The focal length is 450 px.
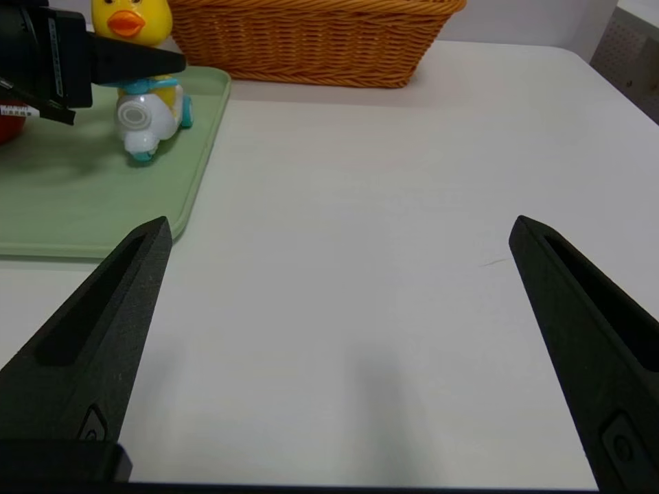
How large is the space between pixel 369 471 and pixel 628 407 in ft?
0.419

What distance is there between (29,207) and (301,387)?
21.7 cm

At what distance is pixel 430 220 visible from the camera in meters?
0.302

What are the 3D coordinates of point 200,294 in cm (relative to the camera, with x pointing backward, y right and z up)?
(-23.9, -7.0, -2.6)

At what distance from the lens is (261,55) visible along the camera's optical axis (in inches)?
16.74

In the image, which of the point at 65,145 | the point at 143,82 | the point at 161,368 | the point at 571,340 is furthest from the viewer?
the point at 65,145

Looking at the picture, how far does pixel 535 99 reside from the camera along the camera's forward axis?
0.456 metres

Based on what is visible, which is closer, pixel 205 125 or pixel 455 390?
pixel 455 390

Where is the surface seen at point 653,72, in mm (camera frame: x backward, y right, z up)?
(-788, 547, 296)

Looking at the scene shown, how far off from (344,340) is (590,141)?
1.022 ft

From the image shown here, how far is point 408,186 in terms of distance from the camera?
329 millimetres

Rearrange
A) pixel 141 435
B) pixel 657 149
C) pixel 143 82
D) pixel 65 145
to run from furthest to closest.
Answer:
pixel 657 149 → pixel 65 145 → pixel 143 82 → pixel 141 435

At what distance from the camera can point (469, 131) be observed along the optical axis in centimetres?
39.9

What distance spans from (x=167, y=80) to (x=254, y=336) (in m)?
0.201

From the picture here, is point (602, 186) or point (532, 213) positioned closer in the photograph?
point (532, 213)

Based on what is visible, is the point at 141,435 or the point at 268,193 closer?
the point at 141,435

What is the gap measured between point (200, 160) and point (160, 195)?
0.133 feet

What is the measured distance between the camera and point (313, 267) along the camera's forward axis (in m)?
0.262

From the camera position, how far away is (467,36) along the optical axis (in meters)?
0.577

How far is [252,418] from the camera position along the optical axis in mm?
191

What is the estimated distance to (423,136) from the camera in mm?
387

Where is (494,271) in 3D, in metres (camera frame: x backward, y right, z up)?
(-0.271, 0.097, -0.014)

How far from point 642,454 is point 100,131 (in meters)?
0.389
